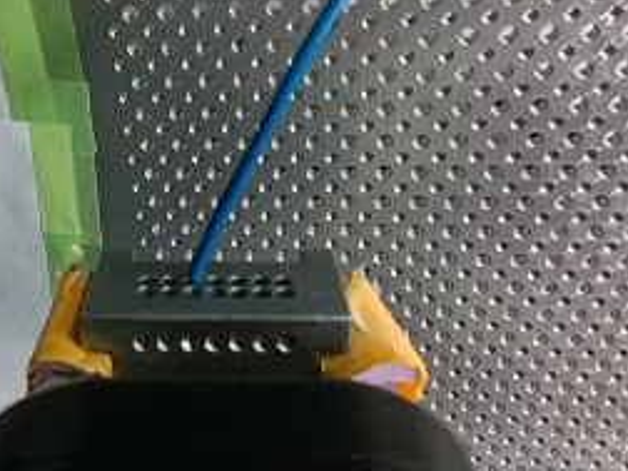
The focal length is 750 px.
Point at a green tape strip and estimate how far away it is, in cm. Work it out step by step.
Pixel: (36, 61)
Edge pixels: (4, 77), (78, 62)
Size in pixels = sqrt((78 - 4)^2 + (77 - 62)^2) = 76 px
Actual size: about 4.7 cm
Depth = focal length * actual size / size in pixels = 750 * 4.7 / 76 = 46.4 cm
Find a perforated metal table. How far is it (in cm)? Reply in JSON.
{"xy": [547, 123], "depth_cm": 41.2}
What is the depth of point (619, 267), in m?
0.450
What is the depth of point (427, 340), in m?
0.496
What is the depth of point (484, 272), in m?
0.464
